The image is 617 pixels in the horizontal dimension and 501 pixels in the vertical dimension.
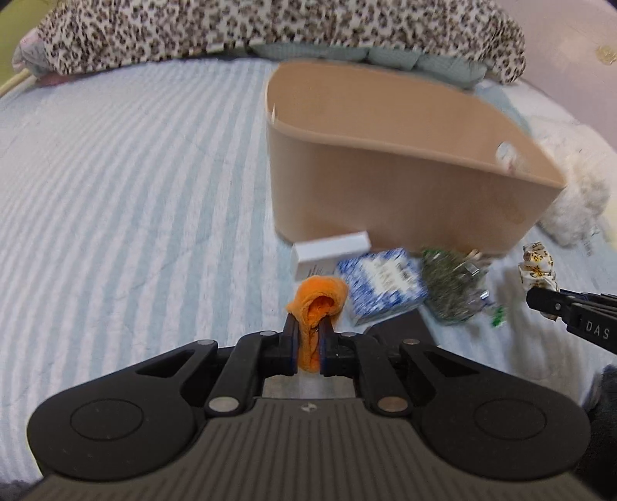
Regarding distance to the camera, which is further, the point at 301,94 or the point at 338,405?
the point at 301,94

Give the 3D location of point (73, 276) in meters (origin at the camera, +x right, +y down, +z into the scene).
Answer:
(-0.206, 0.022, 0.188)

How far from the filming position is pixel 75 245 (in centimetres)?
20.6

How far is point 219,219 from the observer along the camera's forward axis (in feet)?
0.829

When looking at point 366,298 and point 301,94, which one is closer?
point 366,298

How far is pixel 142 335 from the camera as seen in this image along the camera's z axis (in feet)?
0.577

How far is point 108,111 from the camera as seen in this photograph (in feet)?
1.171

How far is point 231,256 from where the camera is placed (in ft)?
0.758

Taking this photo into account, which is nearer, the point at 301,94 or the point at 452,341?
the point at 452,341

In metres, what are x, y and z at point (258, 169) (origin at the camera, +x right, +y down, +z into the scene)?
(-0.057, -0.090, 0.306)

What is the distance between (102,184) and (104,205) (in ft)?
0.125

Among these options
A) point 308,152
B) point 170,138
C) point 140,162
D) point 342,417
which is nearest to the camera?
point 342,417

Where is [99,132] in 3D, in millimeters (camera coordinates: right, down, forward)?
(-310, -176, 315)

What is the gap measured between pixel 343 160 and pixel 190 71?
529 mm

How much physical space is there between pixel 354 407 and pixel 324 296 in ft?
0.258

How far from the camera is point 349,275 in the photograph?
211mm

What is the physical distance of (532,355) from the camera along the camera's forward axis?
20.6 centimetres

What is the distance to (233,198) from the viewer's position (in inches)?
10.72

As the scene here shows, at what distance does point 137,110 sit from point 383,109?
0.375m

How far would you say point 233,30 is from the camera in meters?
0.492

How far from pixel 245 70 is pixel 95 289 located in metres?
0.515

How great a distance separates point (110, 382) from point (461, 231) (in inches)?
10.21

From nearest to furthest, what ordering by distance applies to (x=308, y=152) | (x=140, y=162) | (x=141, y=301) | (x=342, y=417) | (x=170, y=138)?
(x=342, y=417) → (x=308, y=152) → (x=141, y=301) → (x=140, y=162) → (x=170, y=138)
